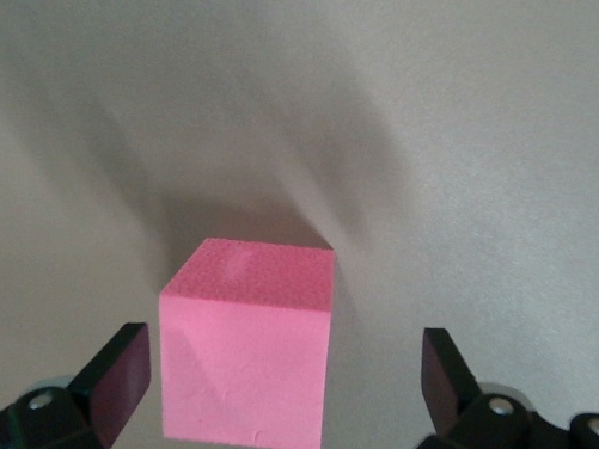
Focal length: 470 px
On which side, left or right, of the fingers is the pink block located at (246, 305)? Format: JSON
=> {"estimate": "left"}
